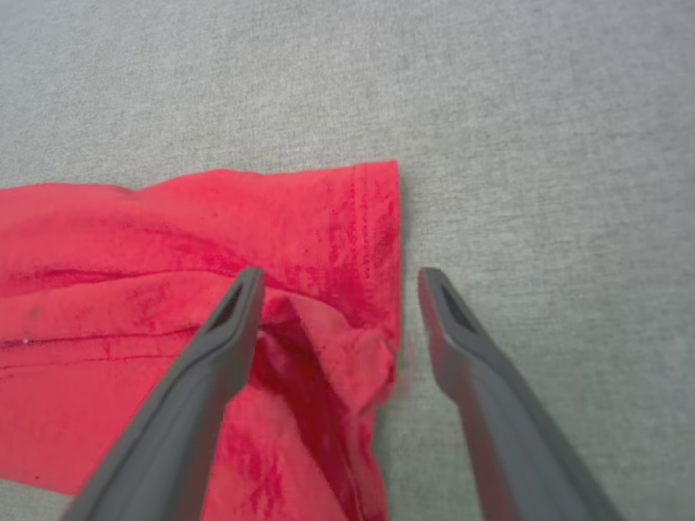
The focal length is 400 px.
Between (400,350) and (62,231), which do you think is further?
(62,231)

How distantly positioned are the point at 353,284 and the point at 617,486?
10.2cm

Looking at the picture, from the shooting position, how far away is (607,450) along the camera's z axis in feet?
0.386

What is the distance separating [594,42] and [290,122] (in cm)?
13.0

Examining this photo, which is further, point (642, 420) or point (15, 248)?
point (15, 248)

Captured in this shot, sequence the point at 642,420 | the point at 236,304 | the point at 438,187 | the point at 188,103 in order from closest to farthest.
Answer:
the point at 236,304 → the point at 642,420 → the point at 438,187 → the point at 188,103

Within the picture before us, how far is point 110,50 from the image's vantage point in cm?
23.7

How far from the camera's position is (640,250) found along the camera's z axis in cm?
12.9

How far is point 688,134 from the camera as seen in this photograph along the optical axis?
13.6cm

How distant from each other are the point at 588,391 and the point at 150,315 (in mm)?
158

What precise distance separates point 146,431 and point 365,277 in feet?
0.301

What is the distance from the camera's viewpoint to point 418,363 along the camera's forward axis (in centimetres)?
13.8

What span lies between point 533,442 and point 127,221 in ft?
0.551

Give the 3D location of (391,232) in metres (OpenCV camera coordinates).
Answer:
(0.016, -0.010, 0.144)

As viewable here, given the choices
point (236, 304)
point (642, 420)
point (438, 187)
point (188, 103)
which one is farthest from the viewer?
point (188, 103)

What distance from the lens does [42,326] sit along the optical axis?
0.530ft

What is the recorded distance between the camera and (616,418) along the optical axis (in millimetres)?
119

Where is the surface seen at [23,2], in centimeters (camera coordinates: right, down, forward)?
(-28.8, -22.9, 32.2)

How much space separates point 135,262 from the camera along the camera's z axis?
16.3 centimetres

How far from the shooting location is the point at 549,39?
161 millimetres

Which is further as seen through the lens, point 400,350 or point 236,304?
point 400,350

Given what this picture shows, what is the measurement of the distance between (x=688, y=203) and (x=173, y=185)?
0.196m

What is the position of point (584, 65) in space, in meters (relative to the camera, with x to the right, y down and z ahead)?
(0.094, -0.077, 0.153)
